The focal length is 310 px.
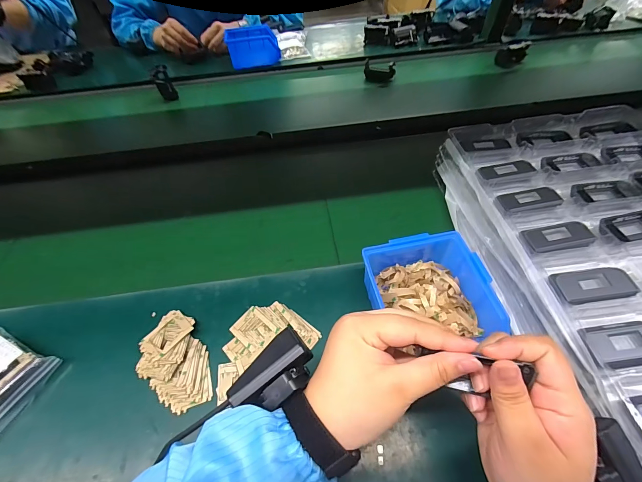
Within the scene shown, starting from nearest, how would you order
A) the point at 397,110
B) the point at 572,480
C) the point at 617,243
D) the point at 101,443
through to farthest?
1. the point at 572,480
2. the point at 101,443
3. the point at 617,243
4. the point at 397,110

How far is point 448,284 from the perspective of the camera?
0.360 metres

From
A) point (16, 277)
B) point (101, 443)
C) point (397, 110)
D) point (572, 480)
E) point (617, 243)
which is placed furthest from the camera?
point (397, 110)

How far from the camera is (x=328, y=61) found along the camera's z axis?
83.5 centimetres

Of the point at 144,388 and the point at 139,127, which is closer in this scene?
the point at 144,388

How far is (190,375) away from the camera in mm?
341

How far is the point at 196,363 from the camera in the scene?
1.146 ft

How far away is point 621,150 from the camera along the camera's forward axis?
0.441 meters

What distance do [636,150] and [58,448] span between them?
80.4 centimetres

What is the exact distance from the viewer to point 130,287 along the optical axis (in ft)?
1.459

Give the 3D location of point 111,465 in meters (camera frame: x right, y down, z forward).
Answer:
(-0.205, 0.218, 0.301)

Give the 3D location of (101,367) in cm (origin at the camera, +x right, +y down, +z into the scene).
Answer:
(-25.5, 14.7, 35.9)

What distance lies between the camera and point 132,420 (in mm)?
322

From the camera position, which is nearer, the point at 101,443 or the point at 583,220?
the point at 101,443

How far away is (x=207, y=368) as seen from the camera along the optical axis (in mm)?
349

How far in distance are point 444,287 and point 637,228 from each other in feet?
0.768

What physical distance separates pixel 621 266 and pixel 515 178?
15.6 cm

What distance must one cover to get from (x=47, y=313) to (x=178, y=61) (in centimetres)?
78.3

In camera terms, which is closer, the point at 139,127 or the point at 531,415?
the point at 531,415

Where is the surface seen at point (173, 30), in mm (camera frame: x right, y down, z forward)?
(-393, -560, 821)

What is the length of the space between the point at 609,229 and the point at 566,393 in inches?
10.47

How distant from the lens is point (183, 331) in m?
0.363

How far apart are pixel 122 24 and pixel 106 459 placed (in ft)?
3.663
